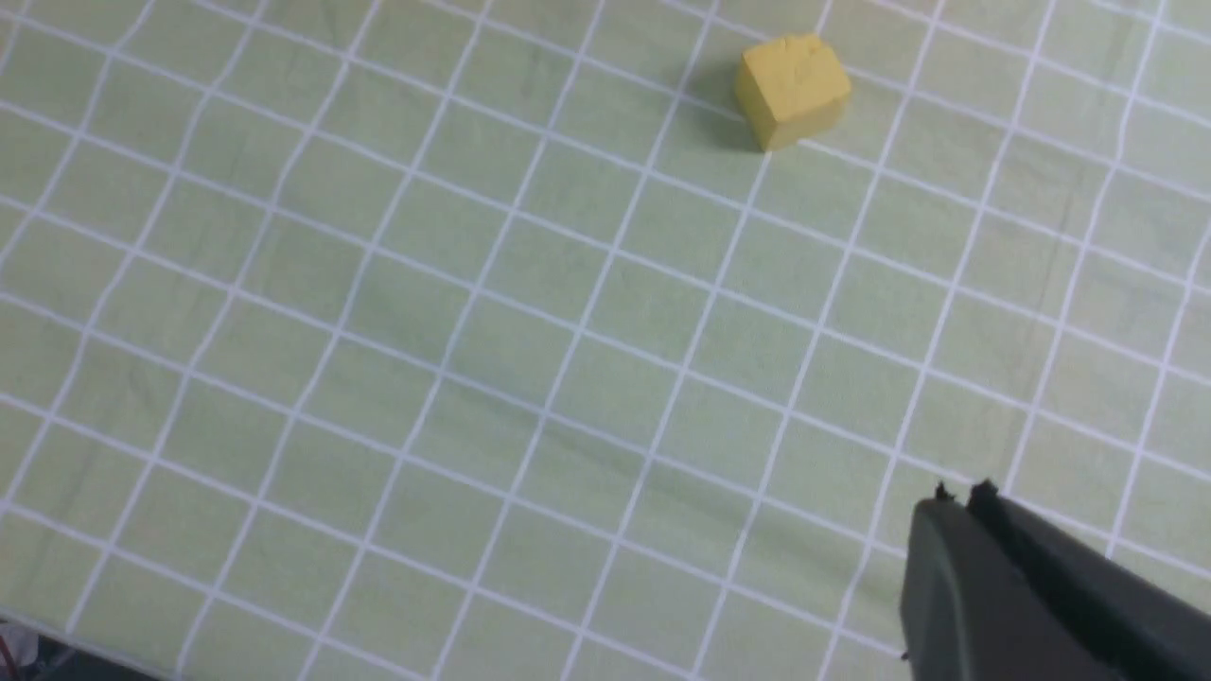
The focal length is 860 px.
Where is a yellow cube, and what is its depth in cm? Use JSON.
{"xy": [792, 90], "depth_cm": 35.8}
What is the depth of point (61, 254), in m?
0.373
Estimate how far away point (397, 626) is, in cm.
35.4
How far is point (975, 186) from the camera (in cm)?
38.7
